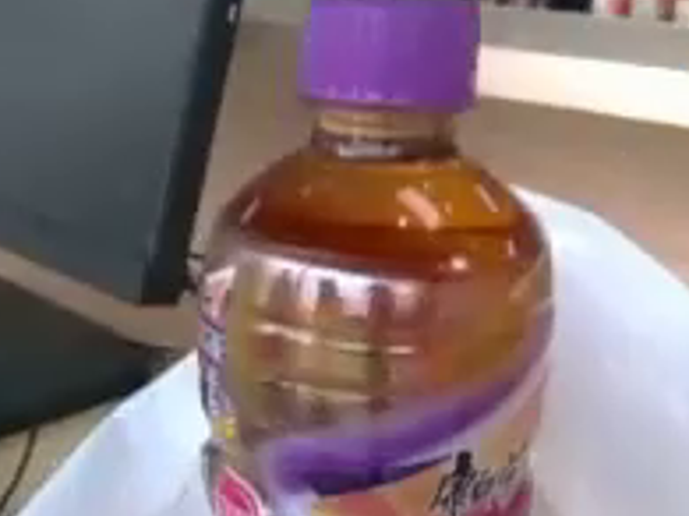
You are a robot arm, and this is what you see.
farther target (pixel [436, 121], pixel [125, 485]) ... pixel [125, 485]
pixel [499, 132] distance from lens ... 21.0 in
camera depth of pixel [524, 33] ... 19.7 in
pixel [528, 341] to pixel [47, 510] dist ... 5.1 in
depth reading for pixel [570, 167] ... 20.6 in
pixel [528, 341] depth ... 7.8 in
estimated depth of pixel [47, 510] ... 10.4 in
